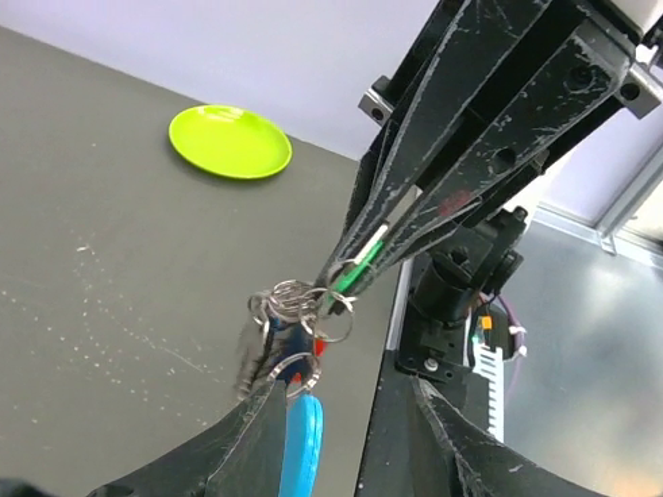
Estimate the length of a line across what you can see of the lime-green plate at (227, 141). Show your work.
Actual size ≈ 15.2 cm
Edges: (169, 129), (290, 154)
Apparent size = √((290 - 169)² + (154 - 129)²) = 124 px
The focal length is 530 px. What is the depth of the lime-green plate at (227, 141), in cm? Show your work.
Depth = focal length × actual size / apparent size = 530 × 15.2 / 124 = 65.0 cm
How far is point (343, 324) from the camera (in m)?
0.543
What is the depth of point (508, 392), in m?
0.546
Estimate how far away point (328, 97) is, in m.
0.741
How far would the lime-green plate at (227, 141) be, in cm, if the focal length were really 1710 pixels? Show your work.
Depth = focal length × actual size / apparent size = 1710 × 15.2 / 124 = 209.6 cm
